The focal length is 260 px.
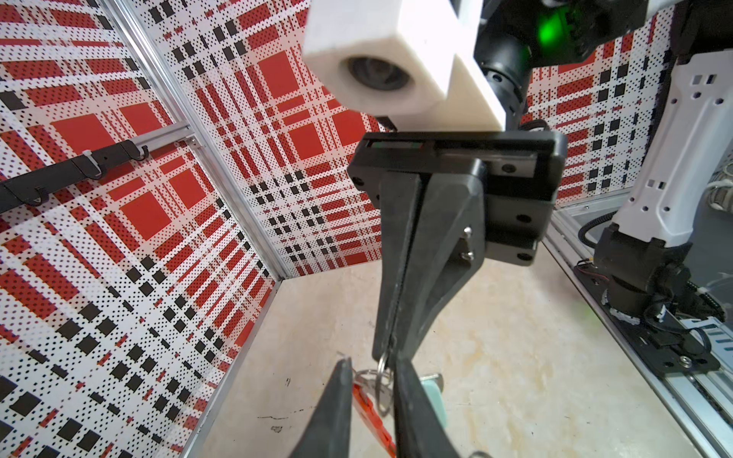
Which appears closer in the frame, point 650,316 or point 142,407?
point 650,316

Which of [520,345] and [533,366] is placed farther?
[520,345]

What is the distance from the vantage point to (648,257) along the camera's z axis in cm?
32.0

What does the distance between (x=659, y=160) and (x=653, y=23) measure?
37.3 cm

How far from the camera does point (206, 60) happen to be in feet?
1.825

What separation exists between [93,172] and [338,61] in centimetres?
54.4

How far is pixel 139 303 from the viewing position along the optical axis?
0.474m

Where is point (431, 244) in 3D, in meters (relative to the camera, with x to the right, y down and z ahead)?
(0.025, 0.007, 0.107)

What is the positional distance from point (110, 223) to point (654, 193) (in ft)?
2.631

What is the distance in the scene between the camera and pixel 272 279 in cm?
82.2

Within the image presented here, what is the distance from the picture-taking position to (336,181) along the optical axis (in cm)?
68.1

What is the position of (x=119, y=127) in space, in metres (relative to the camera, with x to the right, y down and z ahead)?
(-0.473, -0.173, 0.482)

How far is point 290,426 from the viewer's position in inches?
17.32

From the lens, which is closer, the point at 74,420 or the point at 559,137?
the point at 559,137

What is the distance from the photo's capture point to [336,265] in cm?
83.3

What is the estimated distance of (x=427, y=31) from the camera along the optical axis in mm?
61

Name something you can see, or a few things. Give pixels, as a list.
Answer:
- keys (433,394)

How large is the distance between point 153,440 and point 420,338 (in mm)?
622
